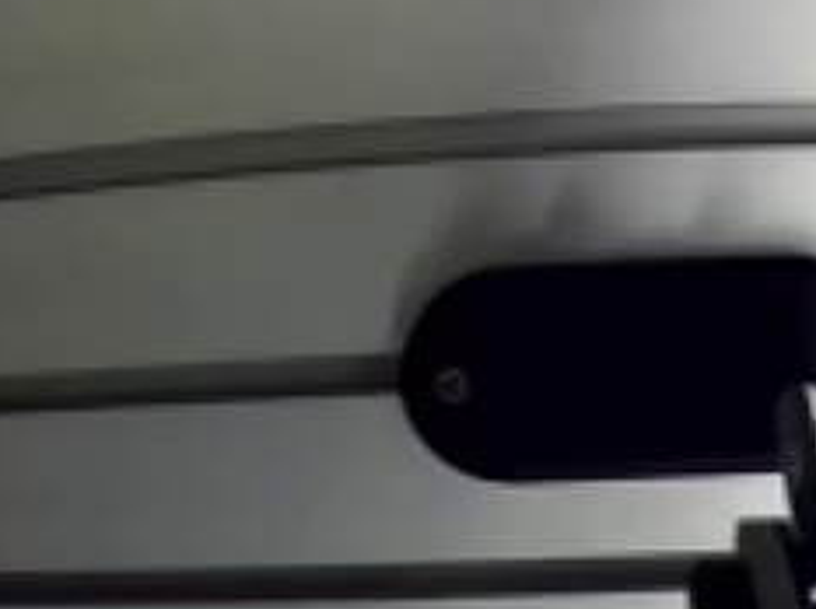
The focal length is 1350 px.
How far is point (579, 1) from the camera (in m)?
0.26
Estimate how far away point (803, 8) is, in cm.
25.9
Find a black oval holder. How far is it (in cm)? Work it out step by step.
Pixel: (600, 365)
Edge pixels: (646, 256), (655, 476)
Span in pixels = √((655 − 646)² + (476 − 256)²) = 220 px
Actual span ≈ 4.5 cm
Depth = focal length × actual span ÷ span in pixels = 1350 × 4.5 ÷ 220 = 27.6 cm
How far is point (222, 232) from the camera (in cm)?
27.6
